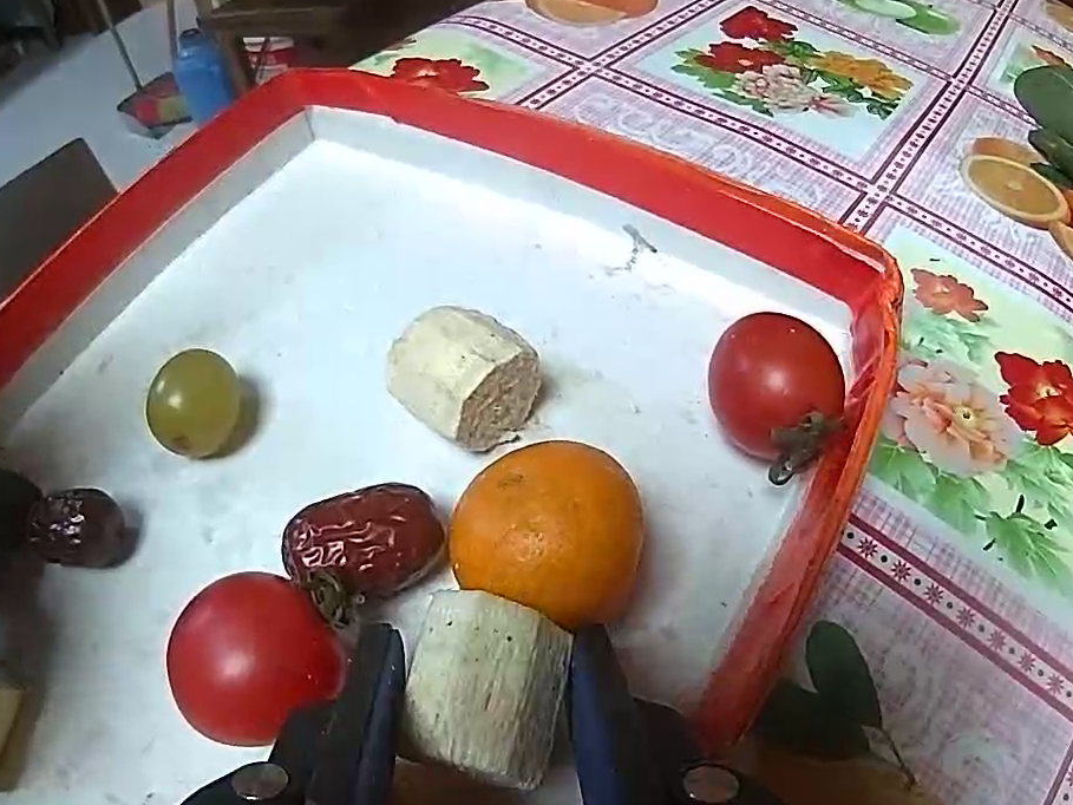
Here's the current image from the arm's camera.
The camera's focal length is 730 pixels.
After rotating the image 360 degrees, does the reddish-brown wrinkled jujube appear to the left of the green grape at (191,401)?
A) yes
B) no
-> B
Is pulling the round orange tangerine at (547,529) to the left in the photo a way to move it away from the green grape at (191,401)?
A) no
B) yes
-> A
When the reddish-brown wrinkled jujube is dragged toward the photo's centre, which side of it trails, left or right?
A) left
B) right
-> A
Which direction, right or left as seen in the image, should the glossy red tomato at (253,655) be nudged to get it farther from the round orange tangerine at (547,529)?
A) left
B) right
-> A
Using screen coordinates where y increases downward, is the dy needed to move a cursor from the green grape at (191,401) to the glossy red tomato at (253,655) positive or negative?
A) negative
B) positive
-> B
